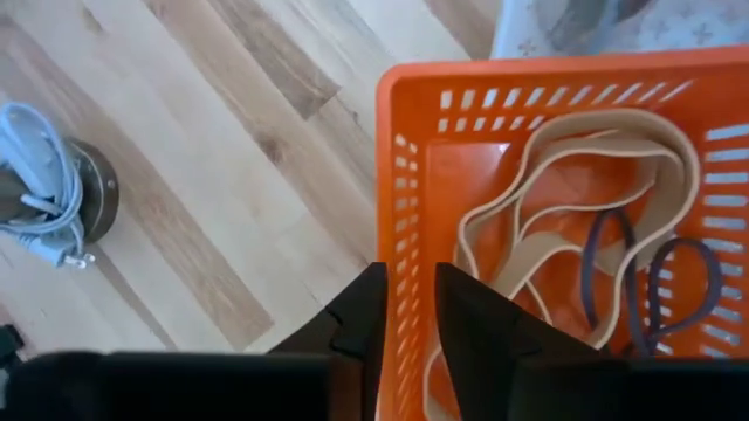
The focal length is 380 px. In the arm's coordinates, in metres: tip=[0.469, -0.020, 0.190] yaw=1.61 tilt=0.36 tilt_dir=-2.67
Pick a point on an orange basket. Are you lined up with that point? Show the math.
Orange basket: at (562, 95)
Where the gripper would land: (419, 250)
Error right in the image ≈ 0.046 m
Error up in the image ≈ 0.056 m
Image right, in the arm's axes = (cos(yaw), sin(yaw)) = (cos(1.61), sin(1.61)) = (-0.039, 0.999)
Image up, in the arm's axes = (-sin(yaw), cos(yaw)) = (-0.999, -0.039)
Move = error right × image right + error up × image up = 0.046 × (-0.039, 0.999) + 0.056 × (-0.999, -0.039) = (-0.058, 0.044) m
Goal = tip + move = (0.469, -0.020) + (-0.058, 0.044) = (0.411, 0.024) m
Length of the move = √((-0.058)² + 0.044²) = 0.073 m
Lined up (within 0.02 m)? 0.073 ≥ 0.02, so no
